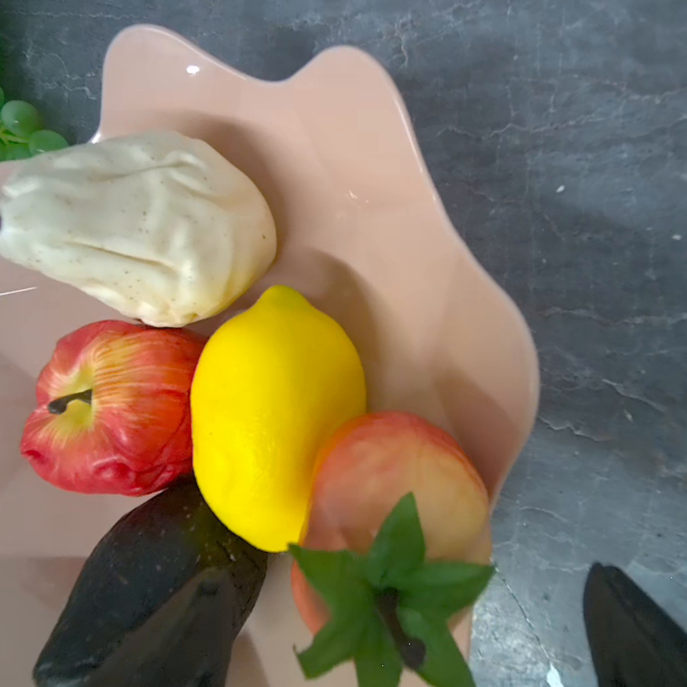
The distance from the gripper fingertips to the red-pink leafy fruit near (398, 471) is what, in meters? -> 0.022 meters
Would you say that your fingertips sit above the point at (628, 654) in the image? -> yes
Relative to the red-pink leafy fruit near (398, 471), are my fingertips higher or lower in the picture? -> lower
